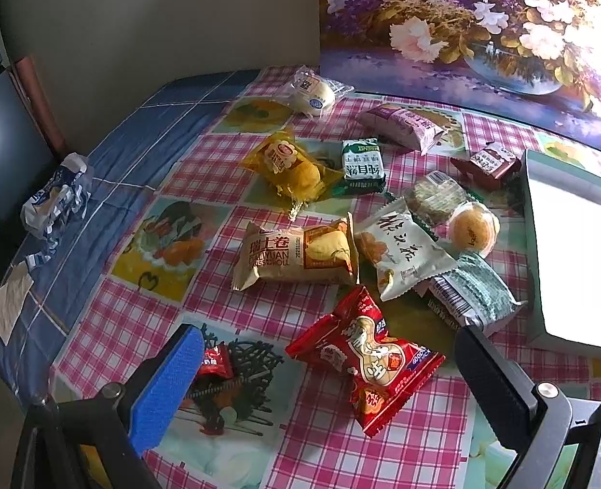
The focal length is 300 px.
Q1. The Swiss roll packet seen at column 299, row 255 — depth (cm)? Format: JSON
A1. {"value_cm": 22.2}

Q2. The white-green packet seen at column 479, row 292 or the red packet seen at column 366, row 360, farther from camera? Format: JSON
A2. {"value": "white-green packet"}

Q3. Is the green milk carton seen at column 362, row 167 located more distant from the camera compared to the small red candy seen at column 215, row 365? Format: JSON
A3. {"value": true}

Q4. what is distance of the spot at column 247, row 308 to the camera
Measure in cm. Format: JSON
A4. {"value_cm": 23.9}

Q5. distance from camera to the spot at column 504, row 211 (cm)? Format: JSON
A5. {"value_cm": 25.3}

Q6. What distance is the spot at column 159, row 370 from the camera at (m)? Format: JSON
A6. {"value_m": 0.077}

